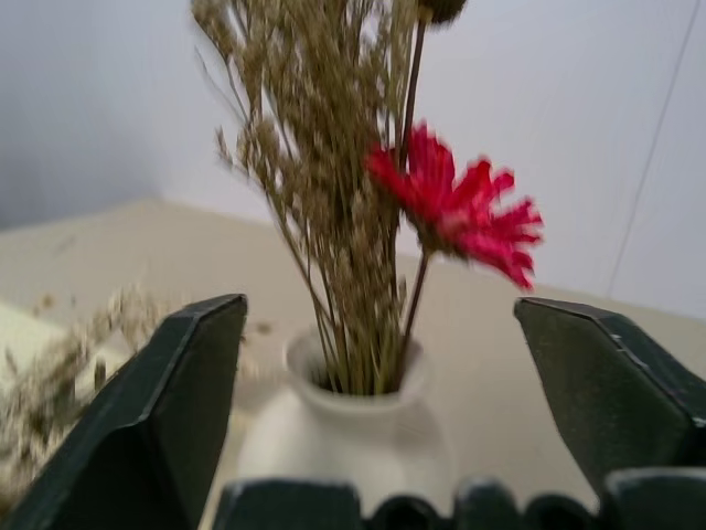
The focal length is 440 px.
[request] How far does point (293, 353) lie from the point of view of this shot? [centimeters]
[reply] 15.4 cm.
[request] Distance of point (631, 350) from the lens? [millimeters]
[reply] 69 mm.
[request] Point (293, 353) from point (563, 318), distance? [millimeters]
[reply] 95 mm.
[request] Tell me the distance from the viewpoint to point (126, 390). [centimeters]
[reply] 6.1 cm.
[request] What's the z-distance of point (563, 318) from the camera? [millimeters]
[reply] 85 mm.
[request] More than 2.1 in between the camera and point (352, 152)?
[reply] Yes.
